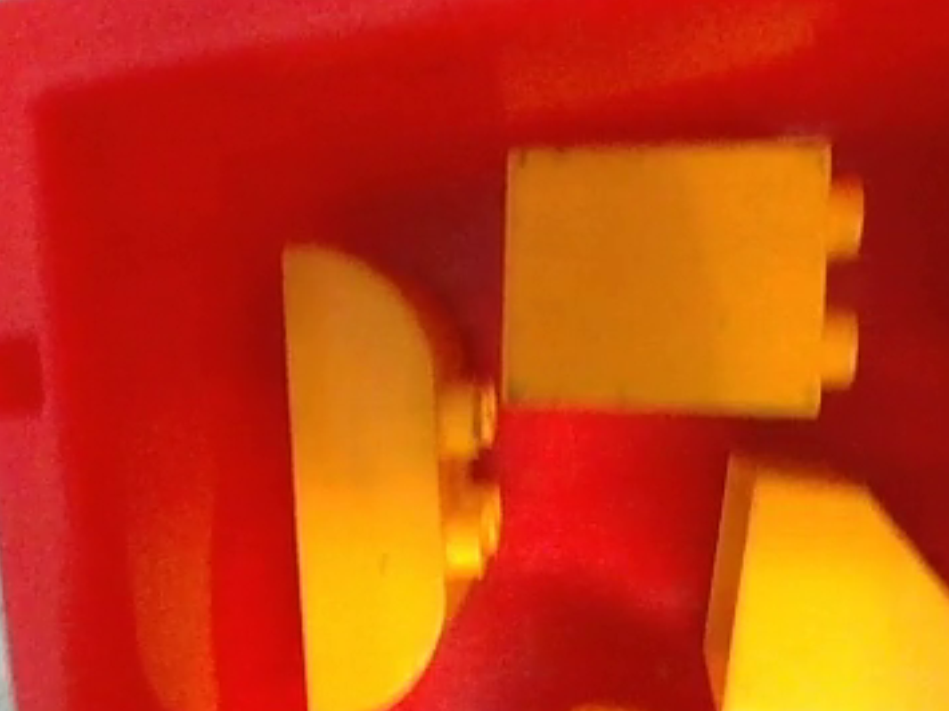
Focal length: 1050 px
Question: Moving the center of a region of interest from the slanted brick seen at (840, 613) over to the round-topped brick seen at (372, 485), is the horizontal move to the right or left?
Answer: left

Question: Suppose a light puff of air blows the slanted brick seen at (840, 613) slightly toward the camera's left. Do the slanted brick seen at (840, 613) and the square brick seen at (674, 273) end up further apart or closer together?
Answer: closer together

Question: A vertical partition drawn in the image halfway between the round-topped brick seen at (372, 485) and the square brick seen at (674, 273) splits the picture in two. Which part holds the square brick seen at (674, 273): left or right?
Answer: right

